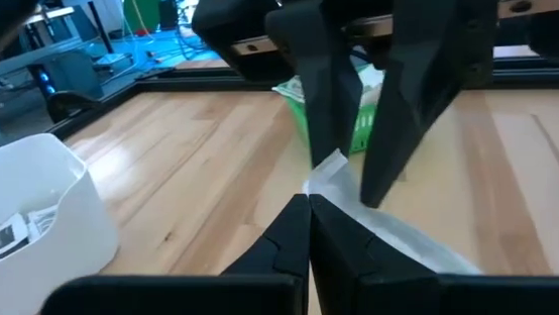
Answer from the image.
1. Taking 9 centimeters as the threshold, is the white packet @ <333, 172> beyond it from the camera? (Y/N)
Y.
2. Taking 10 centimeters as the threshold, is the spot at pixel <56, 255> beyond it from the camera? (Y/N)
Y.
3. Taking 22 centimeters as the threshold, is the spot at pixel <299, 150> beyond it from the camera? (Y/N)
Y.
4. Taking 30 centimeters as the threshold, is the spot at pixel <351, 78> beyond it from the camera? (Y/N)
N.
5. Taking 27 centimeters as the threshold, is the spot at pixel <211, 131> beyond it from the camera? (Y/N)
Y.
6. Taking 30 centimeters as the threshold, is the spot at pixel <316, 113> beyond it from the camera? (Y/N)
N.
